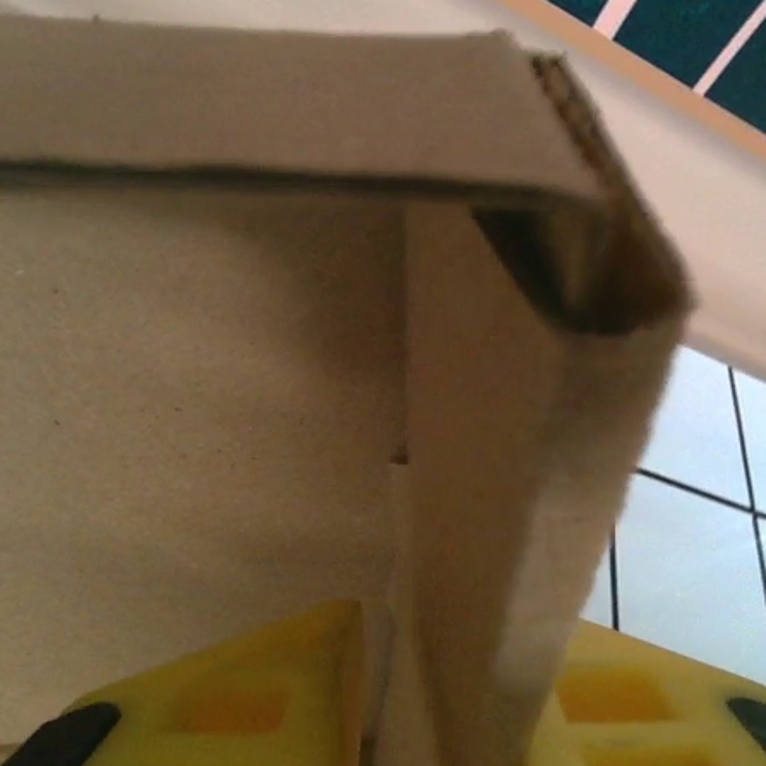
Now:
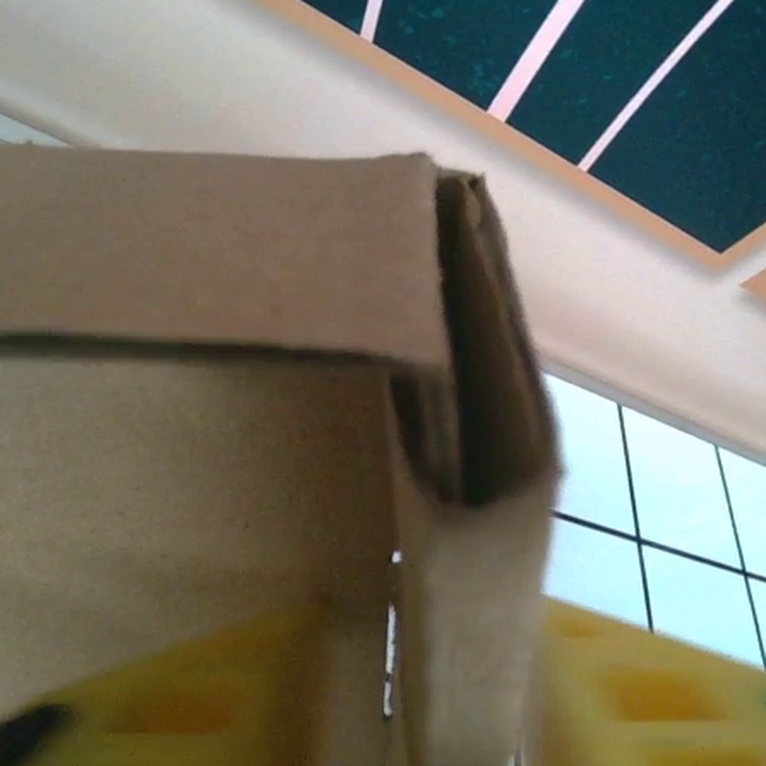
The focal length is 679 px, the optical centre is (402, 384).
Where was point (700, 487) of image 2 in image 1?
out of view
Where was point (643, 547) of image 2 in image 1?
[759, 520]
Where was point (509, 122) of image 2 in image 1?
[617, 39]
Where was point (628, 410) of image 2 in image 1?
[739, 374]
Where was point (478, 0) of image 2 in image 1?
out of view
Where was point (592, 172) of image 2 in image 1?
[709, 96]
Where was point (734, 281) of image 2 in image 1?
out of view
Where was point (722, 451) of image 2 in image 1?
out of view
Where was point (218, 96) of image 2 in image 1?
[304, 24]
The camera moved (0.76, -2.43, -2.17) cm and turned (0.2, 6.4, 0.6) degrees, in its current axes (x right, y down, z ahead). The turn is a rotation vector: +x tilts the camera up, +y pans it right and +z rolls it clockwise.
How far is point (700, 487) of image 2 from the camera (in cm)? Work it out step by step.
Same point in image 1: out of view, so can't triangulate
Estimated depth ≈ 46.8 cm
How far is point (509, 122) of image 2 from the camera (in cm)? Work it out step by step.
Same point in image 1: (617, 39)
Lens distortion: small
With the camera's turn undone = (617, 39) rotated by (-0.2, -6.4, -0.6) degrees = (532, 50)
Disparity in y = 50 − 122 = -72 px
Pixels from centre = 50 − 384 = -334 px
Depth = (focal length × move down − pixels from centre × move ahead) / disparity = (679 × (-2.43) − (-334) × (-2.17)) / (-72) = (-1649.97 − 724.78) / (-72) = -2374.75 / (-72) = 33.0 cm
